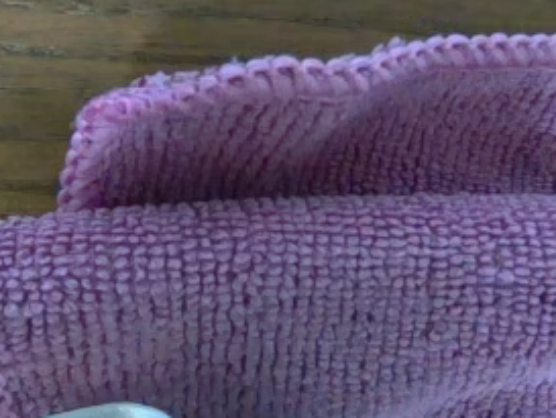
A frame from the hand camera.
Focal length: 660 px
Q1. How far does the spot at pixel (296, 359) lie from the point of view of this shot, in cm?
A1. 8 centimeters.

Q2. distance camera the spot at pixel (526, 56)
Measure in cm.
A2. 9 centimeters.

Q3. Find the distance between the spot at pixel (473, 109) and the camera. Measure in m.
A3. 0.09 meters.

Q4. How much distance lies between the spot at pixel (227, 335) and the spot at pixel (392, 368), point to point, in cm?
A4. 2 centimeters.

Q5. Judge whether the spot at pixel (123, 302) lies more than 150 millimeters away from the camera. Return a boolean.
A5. False

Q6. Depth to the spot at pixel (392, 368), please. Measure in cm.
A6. 8 centimeters.

